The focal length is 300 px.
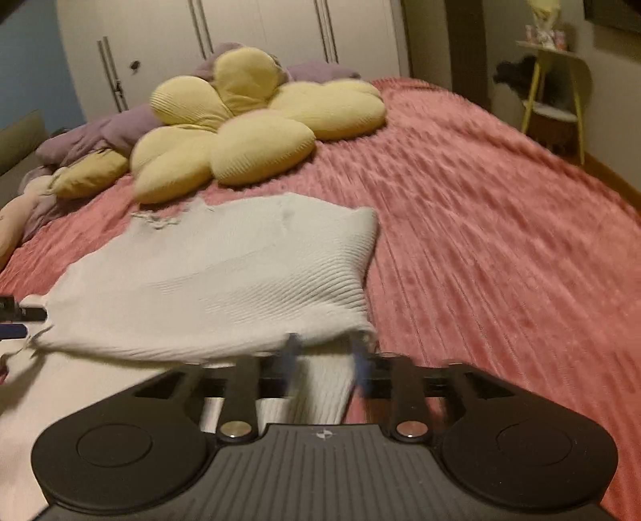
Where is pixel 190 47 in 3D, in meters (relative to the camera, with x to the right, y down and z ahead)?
(-0.912, -1.524, 1.464)

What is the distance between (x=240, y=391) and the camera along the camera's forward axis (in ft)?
0.23

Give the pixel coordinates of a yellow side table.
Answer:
(552, 80)

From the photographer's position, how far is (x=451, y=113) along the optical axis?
45.8cm

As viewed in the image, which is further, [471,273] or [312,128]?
[312,128]

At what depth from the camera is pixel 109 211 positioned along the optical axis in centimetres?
50.0

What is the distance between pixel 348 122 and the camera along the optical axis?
16.02 inches

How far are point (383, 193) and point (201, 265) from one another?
0.597ft

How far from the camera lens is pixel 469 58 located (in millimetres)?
2354

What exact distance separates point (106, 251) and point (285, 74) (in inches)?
25.83

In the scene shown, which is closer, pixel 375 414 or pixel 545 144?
pixel 375 414

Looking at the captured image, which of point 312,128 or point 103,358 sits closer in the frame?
point 103,358

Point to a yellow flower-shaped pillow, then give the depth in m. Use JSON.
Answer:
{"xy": [248, 132], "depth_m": 0.381}

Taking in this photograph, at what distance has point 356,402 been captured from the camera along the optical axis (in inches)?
5.70

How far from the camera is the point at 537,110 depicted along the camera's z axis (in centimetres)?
124.1

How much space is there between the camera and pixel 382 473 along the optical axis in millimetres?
44

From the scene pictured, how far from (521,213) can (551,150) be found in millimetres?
1963

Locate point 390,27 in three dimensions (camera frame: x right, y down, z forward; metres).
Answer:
(0.437, -1.604, 1.443)

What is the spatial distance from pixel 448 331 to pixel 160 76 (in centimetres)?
235.6
